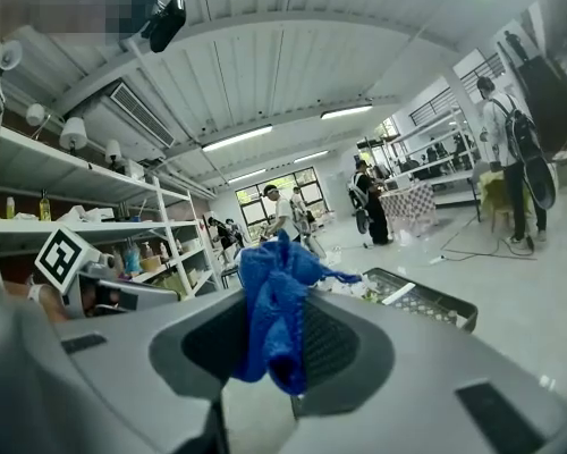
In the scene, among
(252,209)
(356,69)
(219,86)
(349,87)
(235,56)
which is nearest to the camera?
(235,56)

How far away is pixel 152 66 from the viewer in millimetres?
952

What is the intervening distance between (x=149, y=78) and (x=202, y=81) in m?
0.617

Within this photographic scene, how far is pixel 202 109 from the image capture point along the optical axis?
1922 mm

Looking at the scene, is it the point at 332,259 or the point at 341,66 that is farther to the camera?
the point at 332,259

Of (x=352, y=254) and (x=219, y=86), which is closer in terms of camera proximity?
(x=219, y=86)

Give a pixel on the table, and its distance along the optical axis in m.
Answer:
(409, 206), 2.372 m

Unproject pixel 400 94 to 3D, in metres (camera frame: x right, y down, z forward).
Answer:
(2.975, -3.120, 3.008)

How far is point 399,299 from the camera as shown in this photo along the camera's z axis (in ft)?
2.107

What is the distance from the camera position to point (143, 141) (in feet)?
5.202

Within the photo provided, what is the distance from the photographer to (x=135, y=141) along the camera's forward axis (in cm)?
150.2

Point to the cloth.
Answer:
(274,302)

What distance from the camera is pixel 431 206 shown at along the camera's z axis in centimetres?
236.6

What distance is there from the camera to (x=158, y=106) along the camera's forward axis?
4.895 ft

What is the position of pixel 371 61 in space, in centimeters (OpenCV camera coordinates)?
(145.3, -252.3, 179.8)

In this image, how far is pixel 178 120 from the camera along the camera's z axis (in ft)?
6.319

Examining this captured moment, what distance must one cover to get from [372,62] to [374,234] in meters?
2.892

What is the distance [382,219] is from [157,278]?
125.88 inches

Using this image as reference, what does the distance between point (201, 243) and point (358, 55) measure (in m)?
3.794
